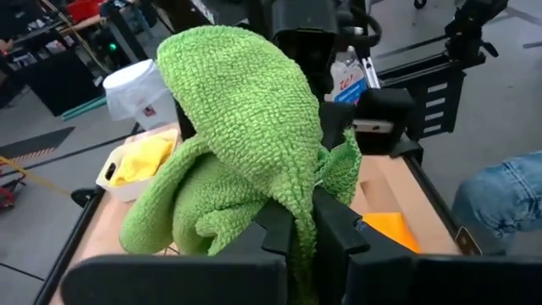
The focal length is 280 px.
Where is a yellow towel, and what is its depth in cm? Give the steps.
Pixel: (141, 161)
Edges: (124, 184), (160, 138)
Span in pixels = sqrt((160 - 124)**2 + (184 - 138)**2) = 58 px
Real span ~ 13.7 cm
Distance from the camera = focal length * real span / span in pixels = 280 * 13.7 / 58 = 66.1 cm
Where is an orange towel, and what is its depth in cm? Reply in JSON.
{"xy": [388, 223], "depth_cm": 40.5}
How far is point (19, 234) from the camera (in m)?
2.30
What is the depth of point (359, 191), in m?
0.50
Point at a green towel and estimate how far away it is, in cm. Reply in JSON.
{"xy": [255, 158], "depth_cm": 8.9}
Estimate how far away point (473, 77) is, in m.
1.87
